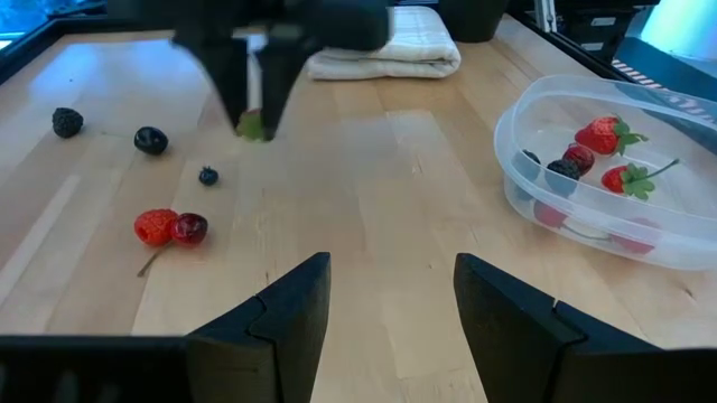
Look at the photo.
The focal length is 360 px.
For alignment with the dark berry located at (68, 121), what lateral step should the arm take? (in metres)
Answer: left by 0.280
For alignment with the red cherry located at (191, 225), what lateral step should the arm take? (in metres)
Answer: left by 0.121
For alignment with the tupperware, what lateral step should the arm take? (in metres)
Answer: right by 0.154
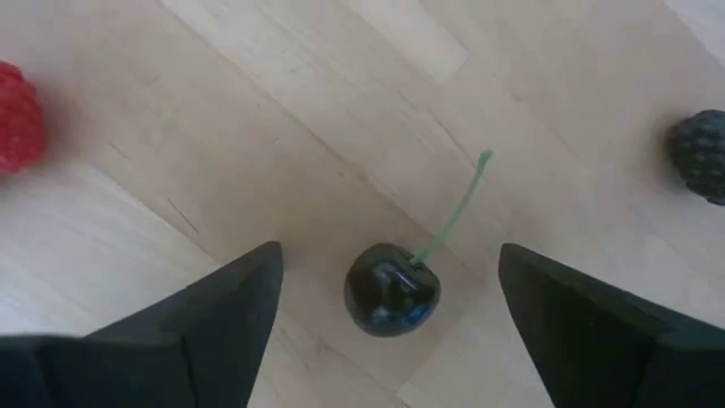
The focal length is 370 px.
For alignment with the blackberry located at (698, 132), what lateral step should the arm take? (in metres)
Answer: right by 0.084
